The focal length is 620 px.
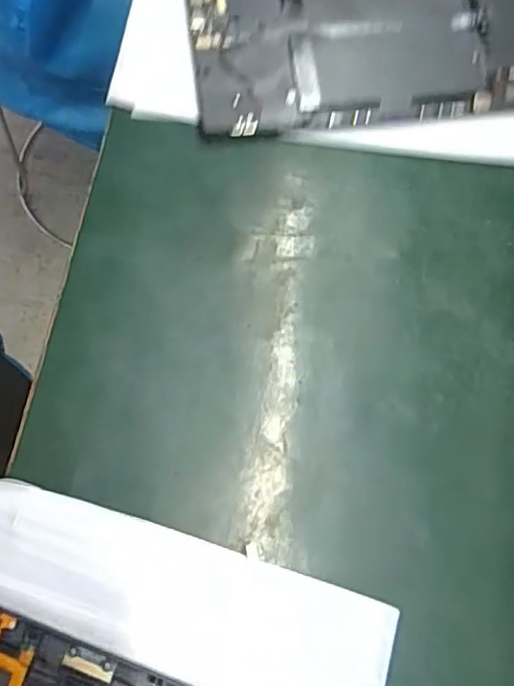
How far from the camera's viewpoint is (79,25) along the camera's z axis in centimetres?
57.8

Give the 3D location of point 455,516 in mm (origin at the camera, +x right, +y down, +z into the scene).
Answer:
(86, 75, 293)

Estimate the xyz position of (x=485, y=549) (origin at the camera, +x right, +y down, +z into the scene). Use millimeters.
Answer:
(97, 87, 290)

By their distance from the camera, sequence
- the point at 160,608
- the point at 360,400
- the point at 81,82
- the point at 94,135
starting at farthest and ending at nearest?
the point at 94,135 > the point at 81,82 > the point at 360,400 > the point at 160,608

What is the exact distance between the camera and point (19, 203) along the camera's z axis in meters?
1.115

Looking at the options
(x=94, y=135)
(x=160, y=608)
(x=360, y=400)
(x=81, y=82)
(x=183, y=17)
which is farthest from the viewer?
(x=94, y=135)

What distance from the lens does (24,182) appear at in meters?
1.103

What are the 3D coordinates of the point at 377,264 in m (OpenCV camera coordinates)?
(0.062, -0.042, 0.330)

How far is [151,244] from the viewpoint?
0.317 m

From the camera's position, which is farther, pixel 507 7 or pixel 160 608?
pixel 507 7

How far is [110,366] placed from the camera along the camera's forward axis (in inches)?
11.68

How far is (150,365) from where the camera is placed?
0.299 meters

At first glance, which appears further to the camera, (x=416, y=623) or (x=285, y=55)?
(x=285, y=55)

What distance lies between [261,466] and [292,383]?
0.135ft

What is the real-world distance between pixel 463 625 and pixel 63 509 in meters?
0.172

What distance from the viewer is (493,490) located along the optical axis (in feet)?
0.979

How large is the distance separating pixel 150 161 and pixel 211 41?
0.289ft

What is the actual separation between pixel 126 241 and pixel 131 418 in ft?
0.298

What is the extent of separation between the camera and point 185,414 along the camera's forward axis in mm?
292

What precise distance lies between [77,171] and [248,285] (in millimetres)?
942

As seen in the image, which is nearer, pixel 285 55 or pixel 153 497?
pixel 153 497

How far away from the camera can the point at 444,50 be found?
0.363 metres

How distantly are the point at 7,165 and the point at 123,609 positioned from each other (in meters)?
1.060
